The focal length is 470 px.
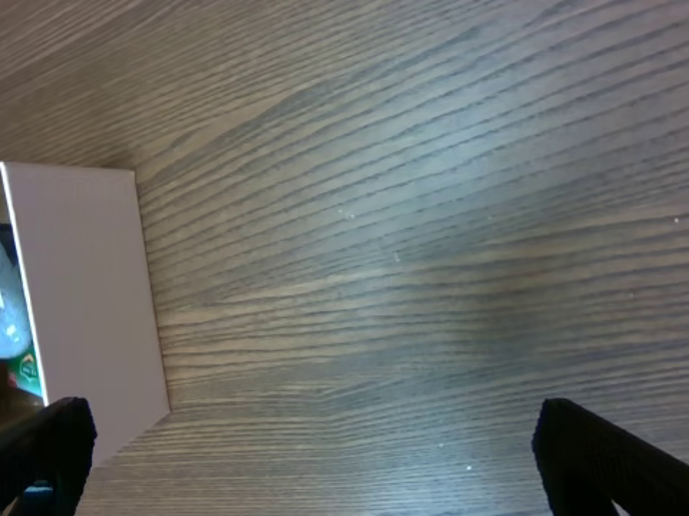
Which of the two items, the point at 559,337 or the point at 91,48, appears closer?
the point at 559,337

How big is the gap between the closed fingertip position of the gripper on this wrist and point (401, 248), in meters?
0.202

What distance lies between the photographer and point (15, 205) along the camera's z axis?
0.759 ft

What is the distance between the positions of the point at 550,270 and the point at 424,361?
91mm

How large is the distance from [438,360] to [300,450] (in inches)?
4.63

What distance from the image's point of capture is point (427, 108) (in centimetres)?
27.4

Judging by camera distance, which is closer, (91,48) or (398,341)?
(398,341)

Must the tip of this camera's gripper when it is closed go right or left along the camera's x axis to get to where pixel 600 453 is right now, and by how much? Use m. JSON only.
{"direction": "right", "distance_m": 0.048}

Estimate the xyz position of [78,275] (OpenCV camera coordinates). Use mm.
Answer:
(-160, 11, 268)

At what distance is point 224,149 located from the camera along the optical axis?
0.308m

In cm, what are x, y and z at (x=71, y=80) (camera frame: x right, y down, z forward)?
(-20.5, -13.3, 33.1)

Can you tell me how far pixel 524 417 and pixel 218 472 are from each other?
0.717ft

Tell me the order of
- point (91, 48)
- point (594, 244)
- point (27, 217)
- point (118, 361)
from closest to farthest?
point (27, 217)
point (594, 244)
point (118, 361)
point (91, 48)

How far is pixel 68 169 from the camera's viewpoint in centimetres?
26.7

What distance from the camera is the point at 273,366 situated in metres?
0.319

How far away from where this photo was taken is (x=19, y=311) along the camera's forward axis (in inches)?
9.59

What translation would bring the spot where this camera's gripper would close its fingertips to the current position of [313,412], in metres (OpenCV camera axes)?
(-0.014, 0.071, 0.222)

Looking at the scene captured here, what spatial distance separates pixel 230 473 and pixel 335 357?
0.417ft

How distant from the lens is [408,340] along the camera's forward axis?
0.965 feet

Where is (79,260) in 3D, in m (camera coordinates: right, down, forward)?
(-0.161, 0.001, 0.270)

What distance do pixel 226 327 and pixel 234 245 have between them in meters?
0.059

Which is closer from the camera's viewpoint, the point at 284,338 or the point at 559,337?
the point at 559,337

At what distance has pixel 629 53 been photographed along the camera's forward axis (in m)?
0.248

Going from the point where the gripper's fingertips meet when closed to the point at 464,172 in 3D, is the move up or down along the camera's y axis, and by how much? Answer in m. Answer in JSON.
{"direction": "up", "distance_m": 0.084}

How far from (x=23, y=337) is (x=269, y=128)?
0.632ft

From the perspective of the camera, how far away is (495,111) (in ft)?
0.872

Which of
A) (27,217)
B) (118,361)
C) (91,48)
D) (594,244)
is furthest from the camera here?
(91,48)
